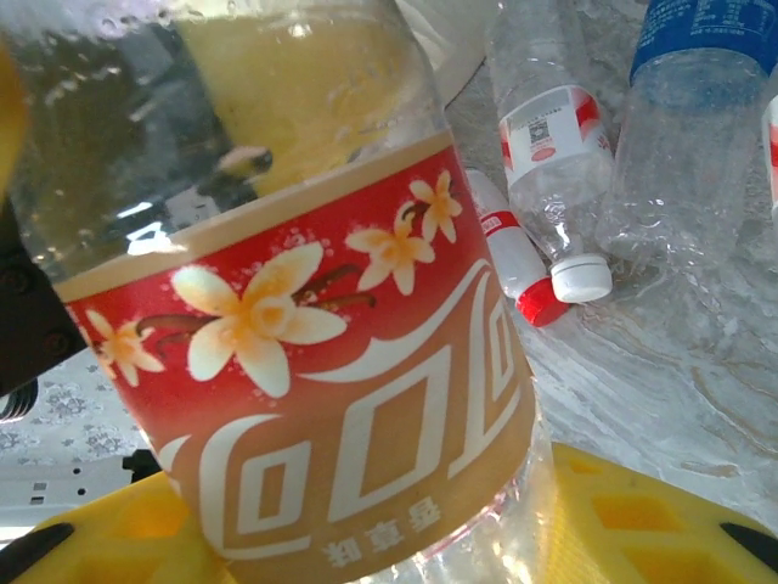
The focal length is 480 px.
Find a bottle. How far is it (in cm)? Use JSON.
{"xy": [557, 158], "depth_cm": 27.2}
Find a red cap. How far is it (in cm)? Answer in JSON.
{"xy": [539, 304], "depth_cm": 29.4}
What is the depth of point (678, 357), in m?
0.253
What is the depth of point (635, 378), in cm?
26.7
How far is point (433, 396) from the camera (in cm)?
6.2
